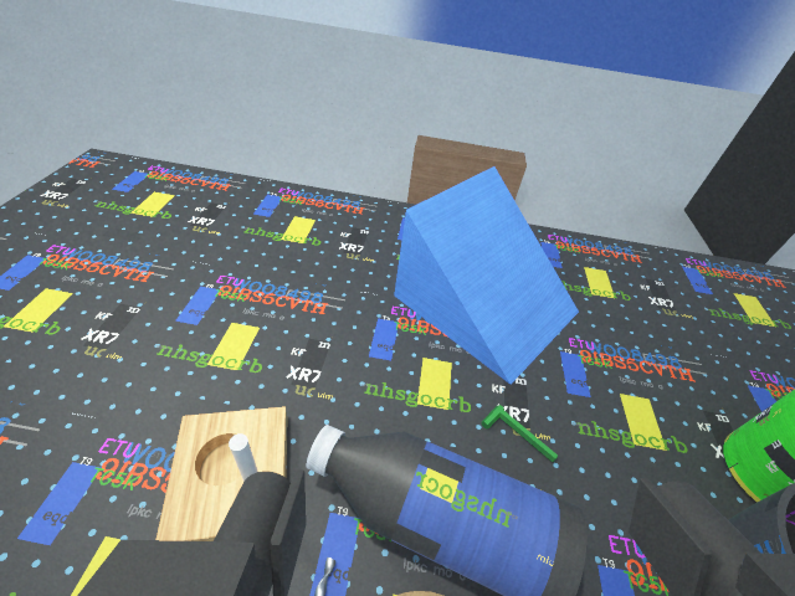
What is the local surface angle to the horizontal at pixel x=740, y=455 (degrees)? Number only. 90
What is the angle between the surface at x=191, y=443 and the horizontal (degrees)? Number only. 0
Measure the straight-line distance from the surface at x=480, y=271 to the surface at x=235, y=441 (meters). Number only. 0.253
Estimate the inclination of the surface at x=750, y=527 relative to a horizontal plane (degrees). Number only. 88
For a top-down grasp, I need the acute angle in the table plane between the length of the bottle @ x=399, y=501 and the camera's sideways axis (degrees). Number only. 22
